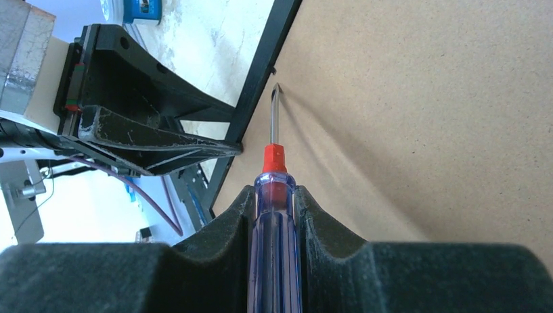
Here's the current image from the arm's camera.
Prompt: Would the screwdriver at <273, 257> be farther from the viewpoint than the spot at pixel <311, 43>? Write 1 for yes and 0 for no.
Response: 0

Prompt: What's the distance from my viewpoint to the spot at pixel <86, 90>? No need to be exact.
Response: 0.18 m

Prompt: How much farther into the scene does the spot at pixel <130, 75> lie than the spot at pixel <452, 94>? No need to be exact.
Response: 0.09 m

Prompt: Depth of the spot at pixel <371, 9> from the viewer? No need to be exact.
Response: 0.15 m

